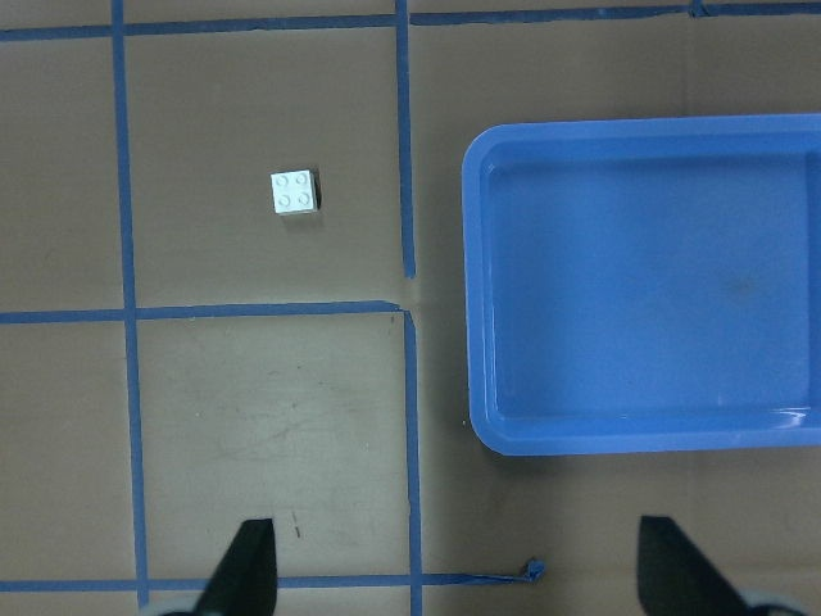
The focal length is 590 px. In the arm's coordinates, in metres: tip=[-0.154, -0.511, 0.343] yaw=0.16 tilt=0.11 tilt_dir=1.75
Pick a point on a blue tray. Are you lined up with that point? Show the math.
Blue tray: at (643, 253)
Going straight down, the gripper lands at: (433, 377)
Offset right in the picture ~ 0.179 m
Offset up in the picture ~ 0.102 m
Picture right, in the arm's axes = (cos(yaw), sin(yaw)) = (cos(0.16), sin(0.16)) = (0.987, 0.159)
Picture up, in the arm's axes = (-sin(yaw), cos(yaw)) = (-0.159, 0.987)
Move = offset right * picture right + offset up * picture up = 0.179 * (0.987, 0.159) + 0.102 * (-0.159, 0.987) = (0.160, 0.129) m
Goal = tip + move = (-0.154, -0.511) + (0.160, 0.129) = (0.006, -0.382) m
Distance to move = sqrt(0.160**2 + 0.129**2) = 0.206 m
Lined up (within 0.02 m)? 0.206 >= 0.02, so no
